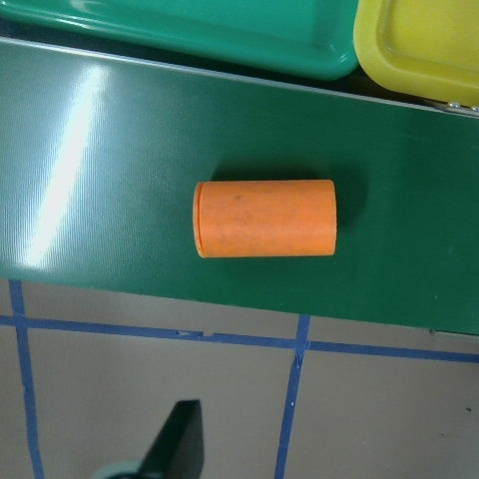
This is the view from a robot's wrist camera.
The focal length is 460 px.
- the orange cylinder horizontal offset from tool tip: Left by 5cm
